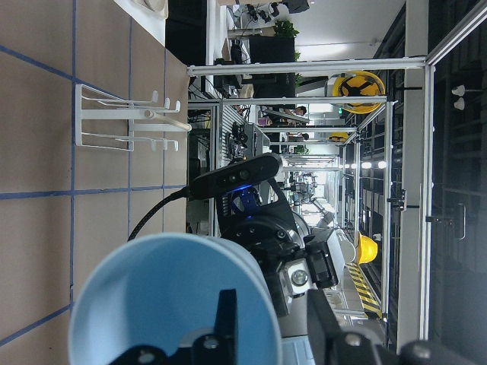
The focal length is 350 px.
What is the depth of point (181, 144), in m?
1.375
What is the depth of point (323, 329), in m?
0.122
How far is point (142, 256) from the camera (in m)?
0.173
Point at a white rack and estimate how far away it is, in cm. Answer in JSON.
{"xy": [131, 110], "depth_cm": 72.7}
